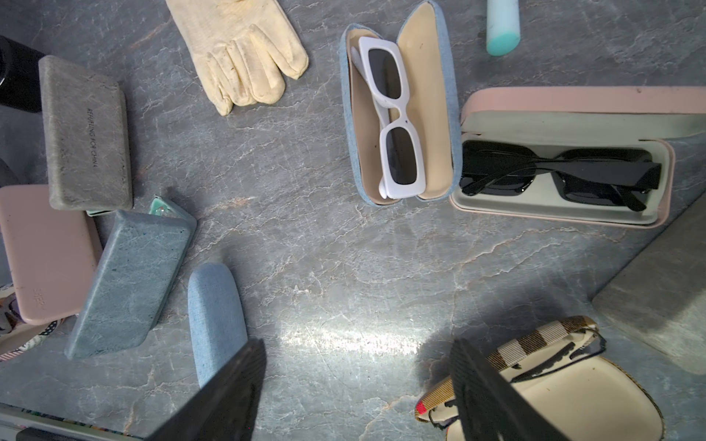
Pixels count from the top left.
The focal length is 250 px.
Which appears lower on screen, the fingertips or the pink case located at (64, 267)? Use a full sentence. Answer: The fingertips are lower in the picture.
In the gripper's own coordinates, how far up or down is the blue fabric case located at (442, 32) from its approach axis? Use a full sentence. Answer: The TCP, moving up or down in the gripper's own frame to center on the blue fabric case located at (442, 32), needs to go 4.8 in up.
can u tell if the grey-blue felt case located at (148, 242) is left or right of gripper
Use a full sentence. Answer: For alignment with the grey-blue felt case located at (148, 242), the direction of travel is left.
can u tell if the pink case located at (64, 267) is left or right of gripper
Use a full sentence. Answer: For alignment with the pink case located at (64, 267), the direction of travel is left.
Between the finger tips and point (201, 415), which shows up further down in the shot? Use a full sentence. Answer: Point (201, 415) is further down in the shot.
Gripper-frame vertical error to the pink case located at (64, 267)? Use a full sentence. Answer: The TCP, moving up or down in the end effector's frame to center on the pink case located at (64, 267), needs to go 4.0 in down.
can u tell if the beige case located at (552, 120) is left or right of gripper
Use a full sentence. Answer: For alignment with the beige case located at (552, 120), the direction of travel is right.
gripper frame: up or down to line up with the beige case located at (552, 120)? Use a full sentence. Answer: For pointing at the beige case located at (552, 120), the required vertical shift in the gripper's frame is up.
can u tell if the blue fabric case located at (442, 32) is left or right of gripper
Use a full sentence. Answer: For alignment with the blue fabric case located at (442, 32), the direction of travel is right.
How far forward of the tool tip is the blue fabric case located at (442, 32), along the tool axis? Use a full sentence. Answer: Counting only the direction the gripper points, the blue fabric case located at (442, 32) is ahead of the jaw tips by 7.1 in.
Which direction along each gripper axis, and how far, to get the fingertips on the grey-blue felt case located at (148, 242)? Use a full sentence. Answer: In the end effector's own frame, reaching the grey-blue felt case located at (148, 242) takes a move of 8.7 in left, 2.1 in down and 6.2 in forward.
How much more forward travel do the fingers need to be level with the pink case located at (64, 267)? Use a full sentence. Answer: Along the gripper's pointing direction, the pink case located at (64, 267) lies ahead of the fingertips by 7.1 in.
